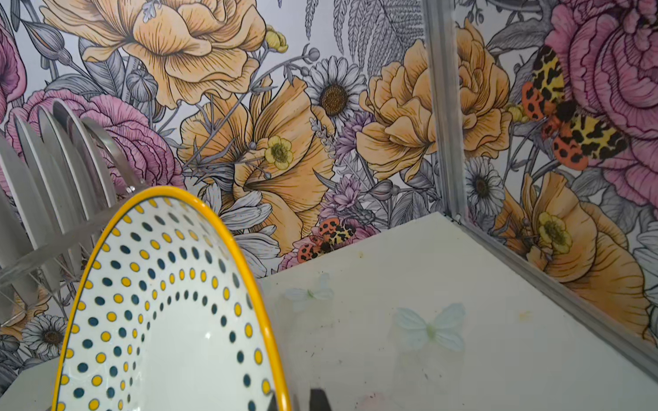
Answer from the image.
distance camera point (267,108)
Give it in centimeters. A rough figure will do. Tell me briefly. Looks like 59 cm.
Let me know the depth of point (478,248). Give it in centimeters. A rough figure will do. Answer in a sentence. It's about 58 cm away.
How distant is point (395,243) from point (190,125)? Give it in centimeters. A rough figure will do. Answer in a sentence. The distance is about 48 cm.
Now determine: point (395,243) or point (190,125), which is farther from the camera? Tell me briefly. Point (395,243).
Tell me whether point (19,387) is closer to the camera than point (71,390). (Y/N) N.
